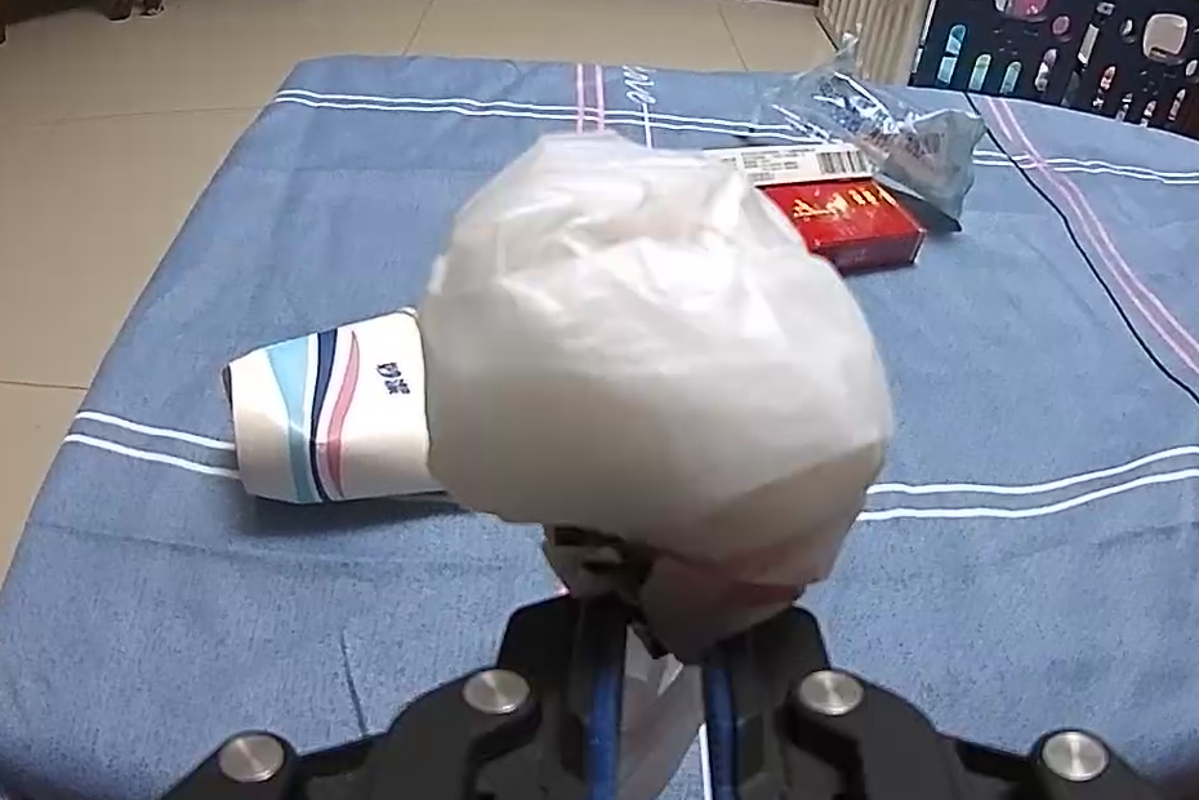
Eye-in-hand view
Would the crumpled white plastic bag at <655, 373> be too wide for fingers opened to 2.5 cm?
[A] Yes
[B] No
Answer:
[A] Yes
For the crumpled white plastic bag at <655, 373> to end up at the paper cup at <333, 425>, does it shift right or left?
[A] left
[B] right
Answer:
[A] left
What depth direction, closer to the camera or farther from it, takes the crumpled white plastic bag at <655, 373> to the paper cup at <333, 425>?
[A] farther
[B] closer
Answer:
[A] farther
